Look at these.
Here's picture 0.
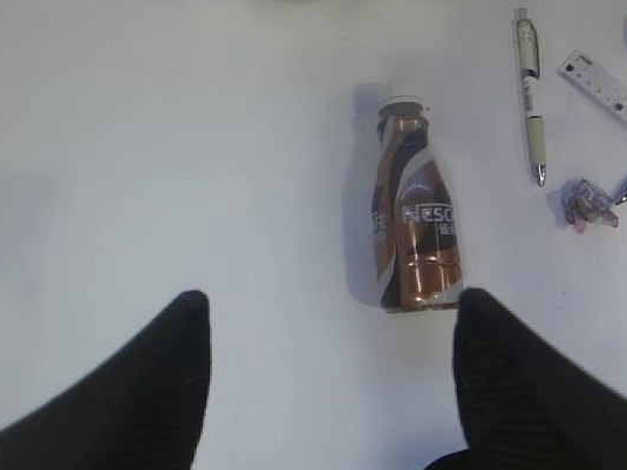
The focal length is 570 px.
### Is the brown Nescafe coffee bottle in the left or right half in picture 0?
right

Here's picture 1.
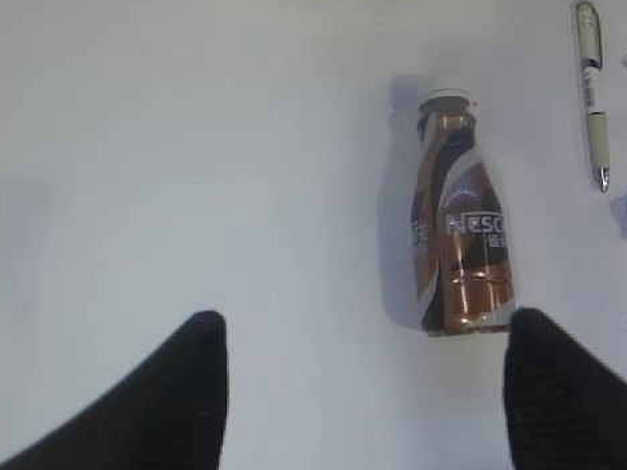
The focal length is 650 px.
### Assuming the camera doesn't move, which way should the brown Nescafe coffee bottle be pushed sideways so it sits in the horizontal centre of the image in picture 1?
left

